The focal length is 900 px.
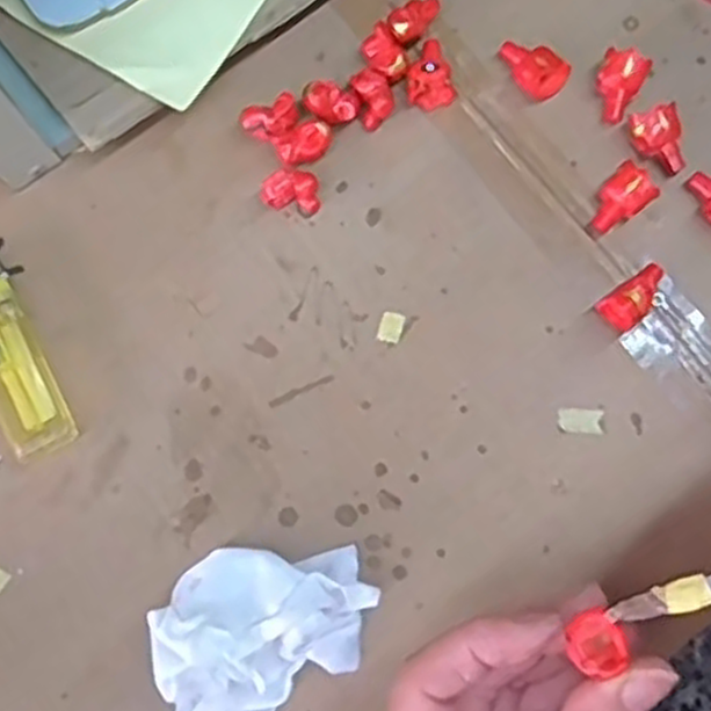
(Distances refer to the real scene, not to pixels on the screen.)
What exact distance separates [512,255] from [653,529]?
106 mm

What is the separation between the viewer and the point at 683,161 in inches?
12.97

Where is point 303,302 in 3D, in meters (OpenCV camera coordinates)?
(-0.019, -0.019, 0.327)

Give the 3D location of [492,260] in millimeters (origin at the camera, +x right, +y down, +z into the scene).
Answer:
(50, -35, 327)

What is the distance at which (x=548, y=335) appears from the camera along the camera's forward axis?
1.051 ft

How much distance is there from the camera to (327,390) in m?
0.321

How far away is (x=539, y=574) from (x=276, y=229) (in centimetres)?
15.3

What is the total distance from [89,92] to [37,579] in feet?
0.567

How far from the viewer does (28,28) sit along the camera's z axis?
0.326m

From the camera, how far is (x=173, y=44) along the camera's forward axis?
0.327 m

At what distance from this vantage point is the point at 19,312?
0.323 m

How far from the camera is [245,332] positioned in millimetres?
326

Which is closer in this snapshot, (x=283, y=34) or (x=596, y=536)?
(x=596, y=536)

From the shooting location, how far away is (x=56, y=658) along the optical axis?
30.6 centimetres

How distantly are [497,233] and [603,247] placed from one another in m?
0.039

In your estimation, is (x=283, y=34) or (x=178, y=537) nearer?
(x=178, y=537)

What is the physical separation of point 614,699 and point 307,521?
0.380ft

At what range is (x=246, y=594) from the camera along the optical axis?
0.291 metres

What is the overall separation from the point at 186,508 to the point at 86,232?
0.109 metres

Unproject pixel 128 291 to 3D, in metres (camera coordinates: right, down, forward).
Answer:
(-0.083, -0.023, 0.329)
